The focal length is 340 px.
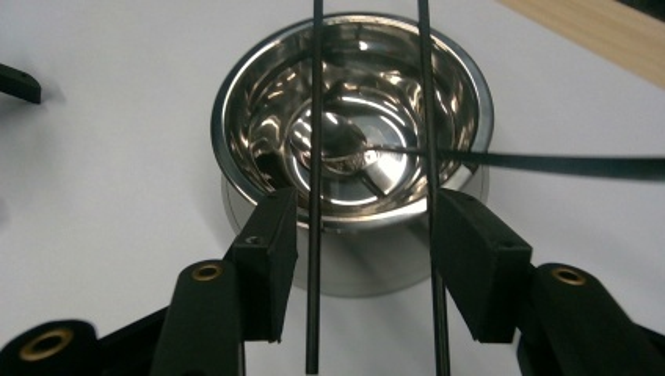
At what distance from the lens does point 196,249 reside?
19.4 centimetres

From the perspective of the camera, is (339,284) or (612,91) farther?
(612,91)

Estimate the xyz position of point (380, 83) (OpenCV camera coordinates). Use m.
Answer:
(0.030, -0.064, 0.210)

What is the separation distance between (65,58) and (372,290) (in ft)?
1.012

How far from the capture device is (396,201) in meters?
0.175

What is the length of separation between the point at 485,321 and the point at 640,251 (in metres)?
0.167

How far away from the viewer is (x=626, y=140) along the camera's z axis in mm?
207

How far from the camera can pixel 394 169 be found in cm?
19.7

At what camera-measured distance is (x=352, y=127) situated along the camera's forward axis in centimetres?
21.1

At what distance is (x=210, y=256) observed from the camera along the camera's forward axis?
7.56 inches

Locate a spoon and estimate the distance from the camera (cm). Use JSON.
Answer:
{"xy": [345, 144], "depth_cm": 20.7}

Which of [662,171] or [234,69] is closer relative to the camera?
[662,171]

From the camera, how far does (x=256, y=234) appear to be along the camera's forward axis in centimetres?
7.5

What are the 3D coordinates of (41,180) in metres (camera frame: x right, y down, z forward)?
(-0.193, -0.005, 0.225)

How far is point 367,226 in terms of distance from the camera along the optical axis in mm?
141

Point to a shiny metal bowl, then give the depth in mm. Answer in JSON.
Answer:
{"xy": [229, 101], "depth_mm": 177}

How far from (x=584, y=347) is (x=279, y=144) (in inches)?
6.91

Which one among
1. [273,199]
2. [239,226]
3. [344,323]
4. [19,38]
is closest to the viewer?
[273,199]

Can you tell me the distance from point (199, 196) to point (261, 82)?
79 mm
